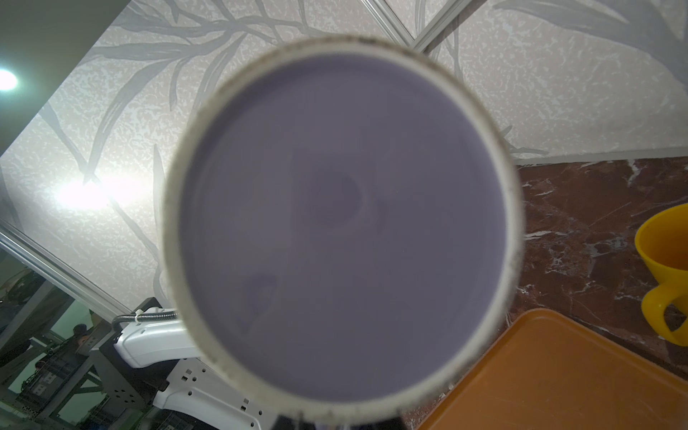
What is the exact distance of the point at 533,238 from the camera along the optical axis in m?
0.458

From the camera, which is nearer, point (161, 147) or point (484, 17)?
point (484, 17)

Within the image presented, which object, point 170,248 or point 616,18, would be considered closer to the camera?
point 170,248

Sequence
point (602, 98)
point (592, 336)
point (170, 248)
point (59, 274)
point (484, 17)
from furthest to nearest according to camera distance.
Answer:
point (59, 274), point (484, 17), point (602, 98), point (592, 336), point (170, 248)

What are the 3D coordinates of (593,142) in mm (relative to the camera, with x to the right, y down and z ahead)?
(521, -142, 487)

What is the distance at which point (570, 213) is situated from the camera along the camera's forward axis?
0.436m

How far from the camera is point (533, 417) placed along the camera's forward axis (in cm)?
29.2

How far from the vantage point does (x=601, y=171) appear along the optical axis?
44.4 centimetres

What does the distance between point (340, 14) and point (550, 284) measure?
2.371 feet

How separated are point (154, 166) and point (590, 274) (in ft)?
2.964

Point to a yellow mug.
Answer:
(662, 268)

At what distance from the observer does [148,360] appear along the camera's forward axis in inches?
12.76

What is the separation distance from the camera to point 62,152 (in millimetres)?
592

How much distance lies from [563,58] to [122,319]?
81.9 centimetres

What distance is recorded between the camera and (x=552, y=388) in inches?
11.69

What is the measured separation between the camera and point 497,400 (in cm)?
33.1

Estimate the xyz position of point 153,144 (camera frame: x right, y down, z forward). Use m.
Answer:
(-0.462, -0.174, 0.617)

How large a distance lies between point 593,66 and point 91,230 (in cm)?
111.6
